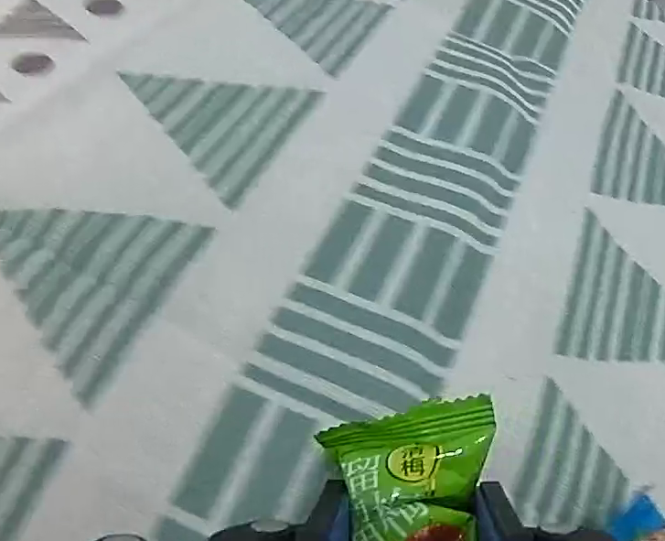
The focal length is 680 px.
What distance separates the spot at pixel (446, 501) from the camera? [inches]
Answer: 5.4 in
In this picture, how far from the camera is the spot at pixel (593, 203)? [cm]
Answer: 24.6 cm
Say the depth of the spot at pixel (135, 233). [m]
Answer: 0.199 m
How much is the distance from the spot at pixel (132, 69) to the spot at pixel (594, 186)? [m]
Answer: 0.183 m
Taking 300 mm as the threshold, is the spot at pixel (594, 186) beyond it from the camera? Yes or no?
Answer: No
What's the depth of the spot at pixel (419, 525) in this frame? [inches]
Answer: 5.2 in
